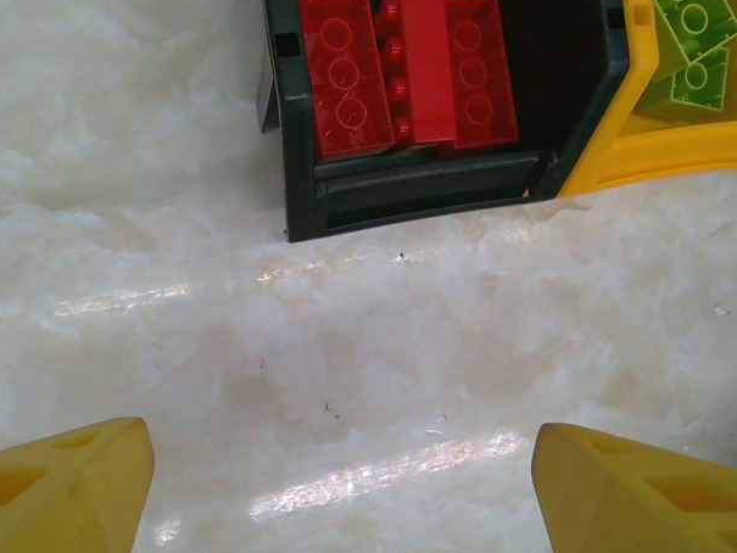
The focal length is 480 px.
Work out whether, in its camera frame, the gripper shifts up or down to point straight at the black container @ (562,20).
Up.

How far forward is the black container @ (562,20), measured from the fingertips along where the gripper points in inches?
5.1 inches.

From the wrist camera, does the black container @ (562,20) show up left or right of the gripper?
Right.

